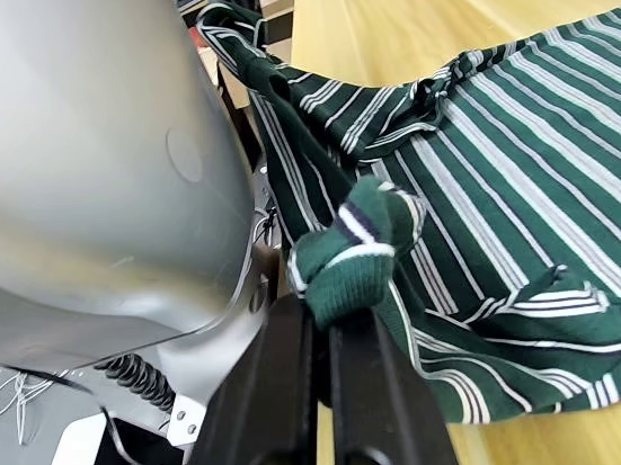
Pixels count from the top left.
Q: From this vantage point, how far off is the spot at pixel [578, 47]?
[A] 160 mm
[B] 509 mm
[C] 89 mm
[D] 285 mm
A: [D] 285 mm
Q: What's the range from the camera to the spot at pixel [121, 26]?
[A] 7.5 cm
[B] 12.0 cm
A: [B] 12.0 cm
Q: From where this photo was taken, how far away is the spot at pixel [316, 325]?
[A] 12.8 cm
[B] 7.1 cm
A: [B] 7.1 cm
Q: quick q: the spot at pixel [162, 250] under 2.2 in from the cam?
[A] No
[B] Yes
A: [A] No
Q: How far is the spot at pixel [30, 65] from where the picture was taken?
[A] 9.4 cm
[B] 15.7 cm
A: [A] 9.4 cm
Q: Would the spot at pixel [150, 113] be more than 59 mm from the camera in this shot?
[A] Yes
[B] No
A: [A] Yes
